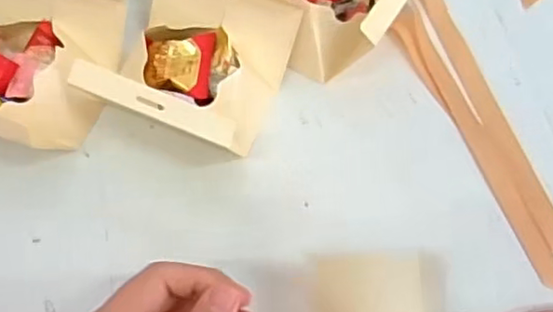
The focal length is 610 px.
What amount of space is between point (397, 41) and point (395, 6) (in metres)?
0.078

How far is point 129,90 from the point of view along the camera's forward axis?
16.71 inches

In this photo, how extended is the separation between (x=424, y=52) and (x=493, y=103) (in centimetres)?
7.5

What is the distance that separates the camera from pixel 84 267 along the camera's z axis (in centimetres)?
42.4

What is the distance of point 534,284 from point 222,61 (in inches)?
11.30

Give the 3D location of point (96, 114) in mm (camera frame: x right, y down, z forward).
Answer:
(-146, -34, 486)

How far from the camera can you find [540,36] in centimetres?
57.9

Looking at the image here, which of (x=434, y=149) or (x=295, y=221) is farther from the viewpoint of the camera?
(x=434, y=149)

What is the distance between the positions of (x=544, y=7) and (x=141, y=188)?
412 millimetres

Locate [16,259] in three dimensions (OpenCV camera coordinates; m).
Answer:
(-0.189, 0.075, 0.424)

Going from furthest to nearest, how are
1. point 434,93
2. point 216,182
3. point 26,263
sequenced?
point 434,93 > point 216,182 > point 26,263

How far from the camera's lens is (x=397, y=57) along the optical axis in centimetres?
55.4

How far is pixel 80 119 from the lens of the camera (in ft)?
1.560

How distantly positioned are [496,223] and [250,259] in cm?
19.5

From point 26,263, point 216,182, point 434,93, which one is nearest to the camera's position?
point 26,263

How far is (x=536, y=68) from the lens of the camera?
561 mm

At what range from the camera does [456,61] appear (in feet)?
1.832

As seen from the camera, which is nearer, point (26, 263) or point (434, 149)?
point (26, 263)

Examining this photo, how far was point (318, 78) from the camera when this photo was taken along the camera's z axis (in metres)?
0.529

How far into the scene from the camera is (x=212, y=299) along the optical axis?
0.320 m

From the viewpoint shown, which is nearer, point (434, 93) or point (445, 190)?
point (445, 190)

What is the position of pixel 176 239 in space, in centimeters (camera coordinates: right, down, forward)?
(-7.4, 6.2, 43.8)

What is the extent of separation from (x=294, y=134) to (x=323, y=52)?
7.5cm
